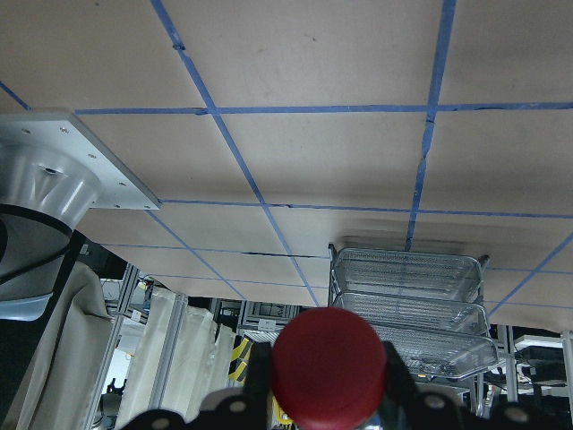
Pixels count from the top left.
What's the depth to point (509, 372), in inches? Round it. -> 65 in
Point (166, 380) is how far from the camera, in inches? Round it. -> 55 in
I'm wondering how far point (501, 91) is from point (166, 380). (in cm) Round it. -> 135 cm
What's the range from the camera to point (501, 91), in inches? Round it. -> 15 in
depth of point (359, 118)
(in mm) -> 455 mm
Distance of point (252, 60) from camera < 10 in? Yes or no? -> No
